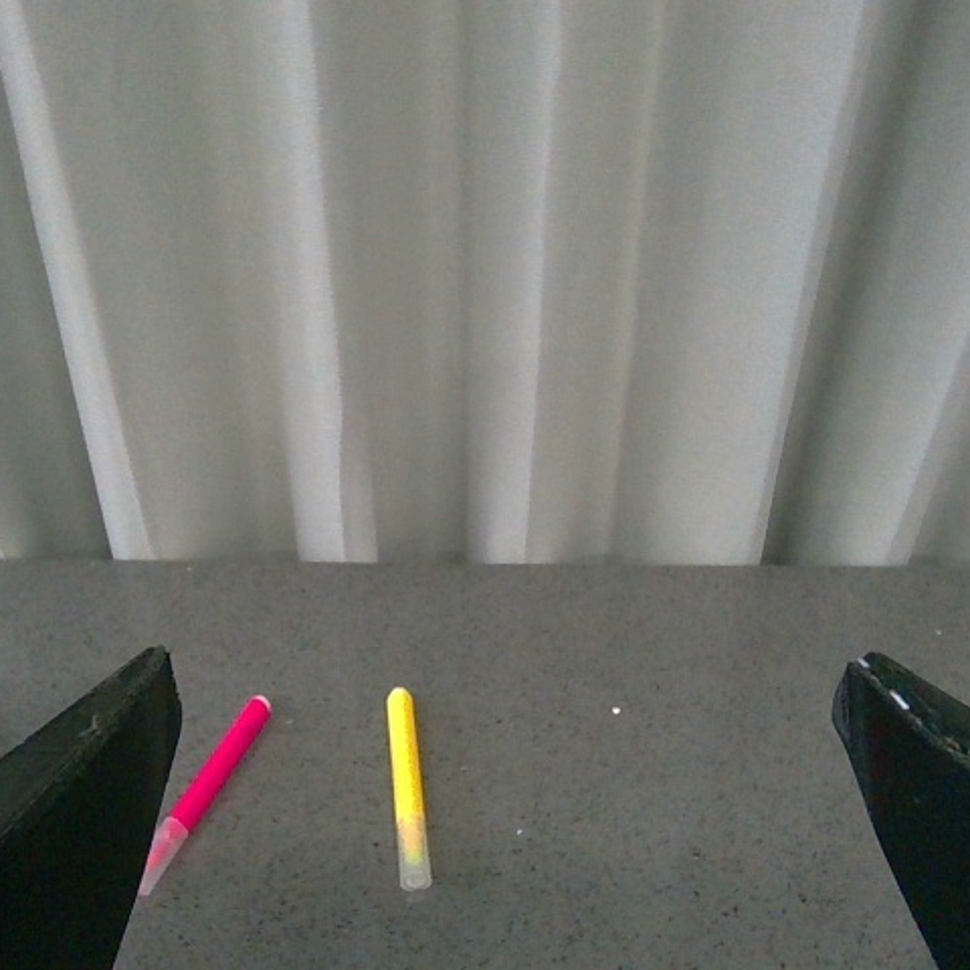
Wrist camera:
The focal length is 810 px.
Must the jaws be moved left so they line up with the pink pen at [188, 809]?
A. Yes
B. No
A
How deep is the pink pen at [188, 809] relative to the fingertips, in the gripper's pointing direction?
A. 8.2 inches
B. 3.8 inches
A
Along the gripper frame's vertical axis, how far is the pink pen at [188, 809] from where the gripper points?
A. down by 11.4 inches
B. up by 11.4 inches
A
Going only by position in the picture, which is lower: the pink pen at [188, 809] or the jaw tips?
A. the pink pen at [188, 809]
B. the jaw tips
A
